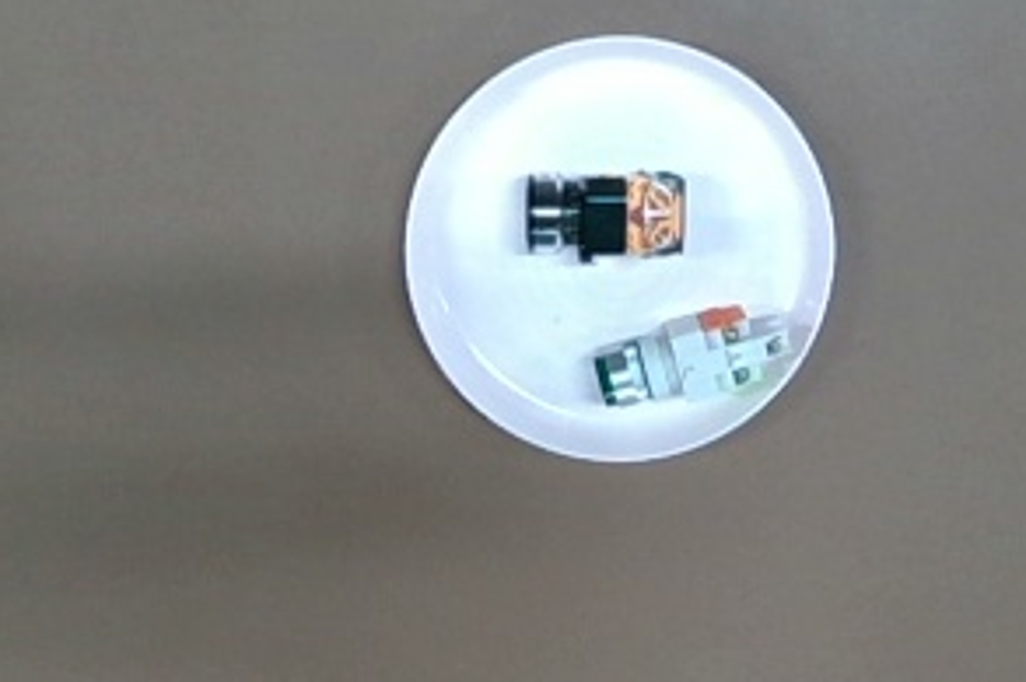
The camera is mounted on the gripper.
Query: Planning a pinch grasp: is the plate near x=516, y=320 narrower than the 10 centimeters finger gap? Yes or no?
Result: no
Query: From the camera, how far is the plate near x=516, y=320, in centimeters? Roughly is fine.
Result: The plate near x=516, y=320 appears at a camera distance of 60 centimeters.
